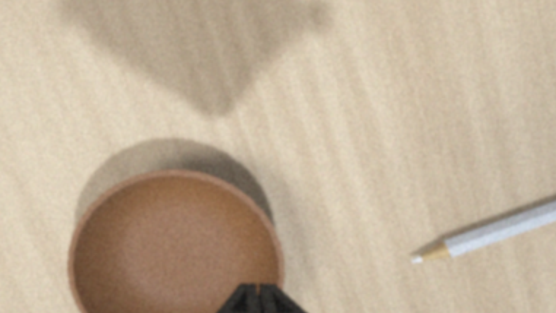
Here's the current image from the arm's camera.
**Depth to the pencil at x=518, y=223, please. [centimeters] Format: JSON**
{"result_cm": 29.2}

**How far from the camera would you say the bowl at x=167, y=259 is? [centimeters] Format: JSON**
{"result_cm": 28.8}

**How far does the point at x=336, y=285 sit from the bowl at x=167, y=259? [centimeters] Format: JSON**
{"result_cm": 9.8}

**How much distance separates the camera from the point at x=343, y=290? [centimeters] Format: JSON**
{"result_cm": 30.5}

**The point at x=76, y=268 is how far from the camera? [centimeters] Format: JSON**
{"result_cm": 26.0}

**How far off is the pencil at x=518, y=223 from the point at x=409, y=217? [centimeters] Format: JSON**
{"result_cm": 5.6}

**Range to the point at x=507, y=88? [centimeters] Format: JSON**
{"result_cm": 28.2}

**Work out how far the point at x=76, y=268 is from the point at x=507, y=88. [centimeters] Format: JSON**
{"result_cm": 23.9}

